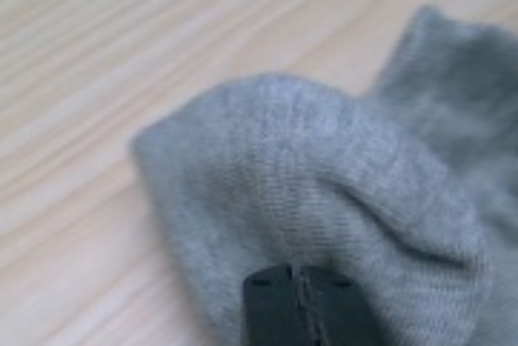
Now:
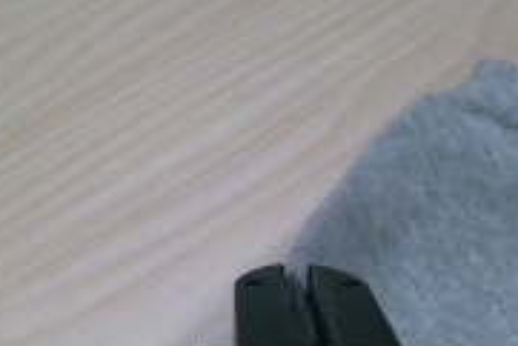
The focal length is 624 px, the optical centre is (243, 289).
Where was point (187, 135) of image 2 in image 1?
[22, 120]
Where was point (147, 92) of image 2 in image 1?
out of view
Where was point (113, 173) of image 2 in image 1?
out of view
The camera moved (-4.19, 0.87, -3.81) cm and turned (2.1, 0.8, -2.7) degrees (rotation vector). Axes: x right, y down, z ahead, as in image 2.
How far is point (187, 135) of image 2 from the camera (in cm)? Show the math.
Match in image 1: (22, 120)
Lens distortion: small
Corrected for the turn = (22, 120) rotated by (-2.1, -0.8, 2.7) degrees = (22, 133)
Shift in x = 22 − 187 = -165 px
Pixels from centre = 22 − 243 = -221 px
Depth = (focal length × move right − pixels from centre × move ahead) ÷ shift = (624 × (-4.19) − (-221) × (-3.81)) ÷ (-165) = (-2614.56 − 842.01) ÷ (-165) = -3456.57 ÷ (-165) = 20.9 cm
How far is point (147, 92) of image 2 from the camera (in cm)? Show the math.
Match in image 1: out of view, so can't triangulate
Estimated depth ≈ 22.1 cm
